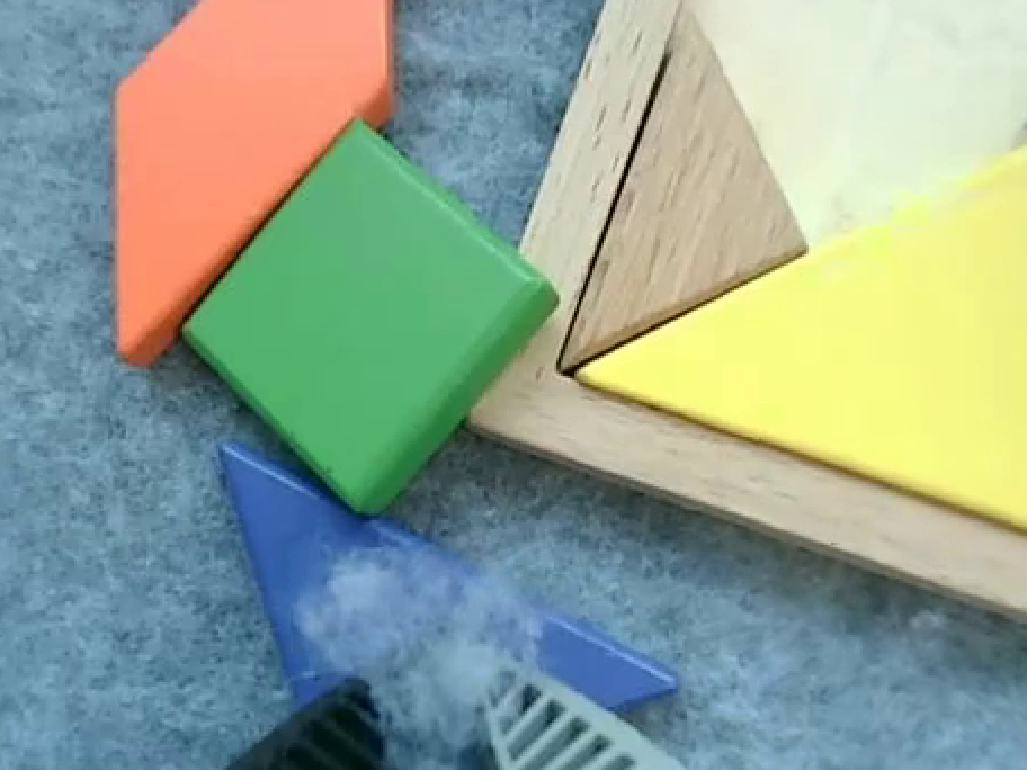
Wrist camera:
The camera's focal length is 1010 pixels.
how wide the green square is (inches)? -> 1.4
